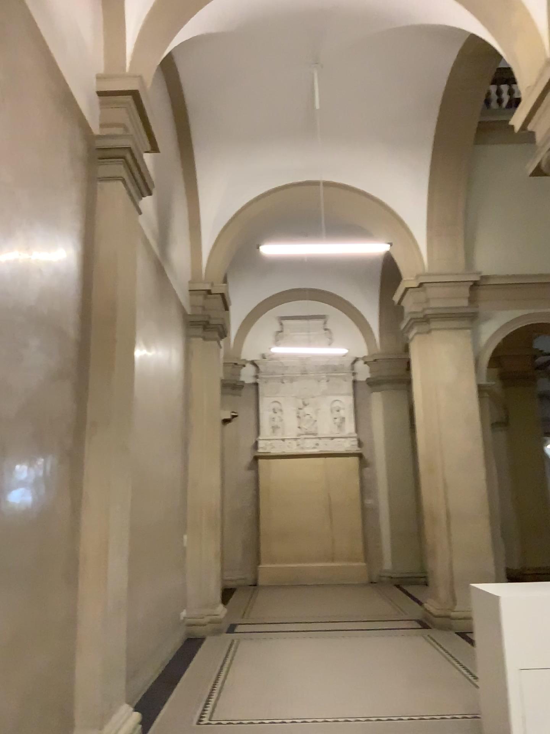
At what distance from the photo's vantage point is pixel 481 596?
405 cm

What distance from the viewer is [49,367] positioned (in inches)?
134

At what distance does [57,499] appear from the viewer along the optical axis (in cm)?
349

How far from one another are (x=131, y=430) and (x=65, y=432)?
2.53 feet

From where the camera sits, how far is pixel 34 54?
3.36m

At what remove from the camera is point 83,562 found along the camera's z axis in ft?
12.4

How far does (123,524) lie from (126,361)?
1109mm

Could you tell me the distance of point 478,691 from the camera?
13.8ft

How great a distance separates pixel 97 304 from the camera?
4.18m

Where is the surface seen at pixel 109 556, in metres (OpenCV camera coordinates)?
(-1.08, 1.24, 3.96)

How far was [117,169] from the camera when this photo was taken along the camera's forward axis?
454cm

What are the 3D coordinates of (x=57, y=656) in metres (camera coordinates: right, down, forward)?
(-1.22, 1.63, 3.43)

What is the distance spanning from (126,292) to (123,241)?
0.39m

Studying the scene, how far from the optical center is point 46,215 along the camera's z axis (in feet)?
11.2

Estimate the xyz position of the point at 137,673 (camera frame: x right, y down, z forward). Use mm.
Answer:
(-1032, 2297, 4559)
